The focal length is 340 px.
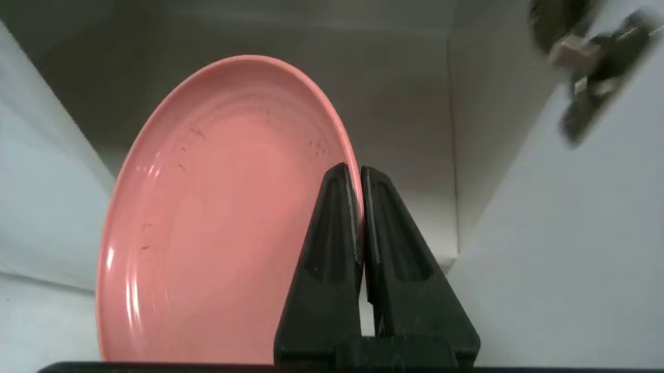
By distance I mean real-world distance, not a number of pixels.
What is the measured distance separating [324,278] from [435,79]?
0.62 meters

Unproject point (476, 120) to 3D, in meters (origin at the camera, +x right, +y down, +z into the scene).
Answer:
(0.165, -0.077, 0.389)

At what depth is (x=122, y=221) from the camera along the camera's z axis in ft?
0.64

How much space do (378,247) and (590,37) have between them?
6.74 inches

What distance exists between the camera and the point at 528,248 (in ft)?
0.75

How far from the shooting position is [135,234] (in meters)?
0.20

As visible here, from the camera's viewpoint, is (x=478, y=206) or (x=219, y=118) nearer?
(x=219, y=118)

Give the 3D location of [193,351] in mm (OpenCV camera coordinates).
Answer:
(-67, 79, 164)

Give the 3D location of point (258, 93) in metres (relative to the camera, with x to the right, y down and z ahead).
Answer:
(-0.035, -0.044, 0.160)

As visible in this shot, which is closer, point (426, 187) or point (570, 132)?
point (570, 132)

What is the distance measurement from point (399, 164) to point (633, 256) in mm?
356

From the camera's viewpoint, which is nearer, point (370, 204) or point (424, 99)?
point (370, 204)

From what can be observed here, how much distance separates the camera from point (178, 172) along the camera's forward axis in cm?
19.2

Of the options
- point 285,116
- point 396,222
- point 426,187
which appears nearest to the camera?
point 396,222

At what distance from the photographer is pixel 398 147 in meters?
0.52

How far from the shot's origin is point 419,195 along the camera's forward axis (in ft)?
1.49

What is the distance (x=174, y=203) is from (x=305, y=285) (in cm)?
14.0

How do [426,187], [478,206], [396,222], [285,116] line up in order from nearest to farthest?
1. [396,222]
2. [285,116]
3. [478,206]
4. [426,187]

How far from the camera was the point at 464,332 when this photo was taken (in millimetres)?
70

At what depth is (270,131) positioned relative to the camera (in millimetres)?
160

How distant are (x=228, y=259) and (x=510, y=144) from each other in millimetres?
227

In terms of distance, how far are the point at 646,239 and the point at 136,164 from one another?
250 millimetres

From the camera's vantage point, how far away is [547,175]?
0.689ft
